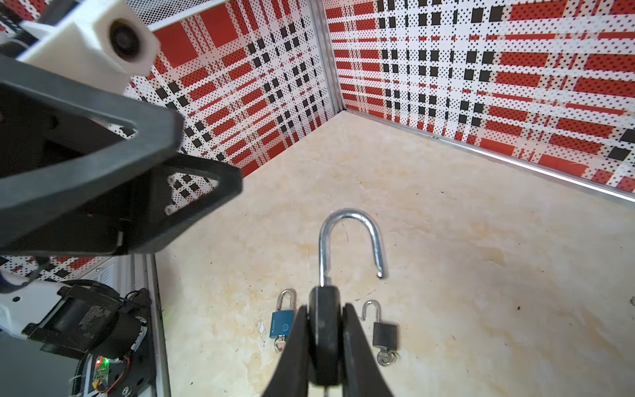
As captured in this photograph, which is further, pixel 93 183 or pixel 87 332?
pixel 87 332

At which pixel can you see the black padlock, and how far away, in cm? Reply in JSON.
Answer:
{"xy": [324, 340], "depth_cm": 7.3}

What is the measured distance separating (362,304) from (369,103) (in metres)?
0.610

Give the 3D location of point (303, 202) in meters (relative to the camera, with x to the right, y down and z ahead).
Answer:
(-0.045, 0.019, 0.548)

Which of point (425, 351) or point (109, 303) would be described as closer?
point (425, 351)

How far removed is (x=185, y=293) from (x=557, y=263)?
0.648 m

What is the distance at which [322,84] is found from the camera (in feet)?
2.628

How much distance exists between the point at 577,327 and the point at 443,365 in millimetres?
166

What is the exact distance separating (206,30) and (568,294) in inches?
32.50

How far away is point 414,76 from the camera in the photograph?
0.575 metres

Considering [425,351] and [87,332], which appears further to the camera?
[87,332]

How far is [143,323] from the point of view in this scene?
41.5 centimetres

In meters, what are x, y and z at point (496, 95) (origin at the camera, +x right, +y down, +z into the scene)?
(0.362, -0.191, 0.460)

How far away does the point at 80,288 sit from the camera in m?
0.325

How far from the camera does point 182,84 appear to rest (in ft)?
1.838

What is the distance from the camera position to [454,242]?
0.381 metres

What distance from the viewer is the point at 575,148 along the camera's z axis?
0.413 metres

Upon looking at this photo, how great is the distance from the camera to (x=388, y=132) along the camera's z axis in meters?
0.645
